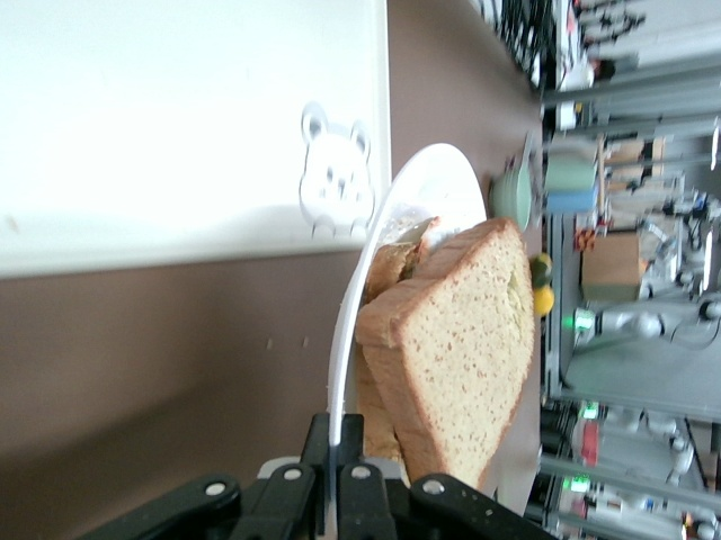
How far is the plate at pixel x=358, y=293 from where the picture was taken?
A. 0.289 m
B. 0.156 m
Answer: B
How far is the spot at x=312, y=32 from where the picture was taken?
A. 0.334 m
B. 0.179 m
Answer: A
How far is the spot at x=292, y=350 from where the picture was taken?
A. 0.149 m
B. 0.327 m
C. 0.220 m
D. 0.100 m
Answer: B
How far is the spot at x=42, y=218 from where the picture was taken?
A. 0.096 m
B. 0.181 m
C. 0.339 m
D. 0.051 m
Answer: B
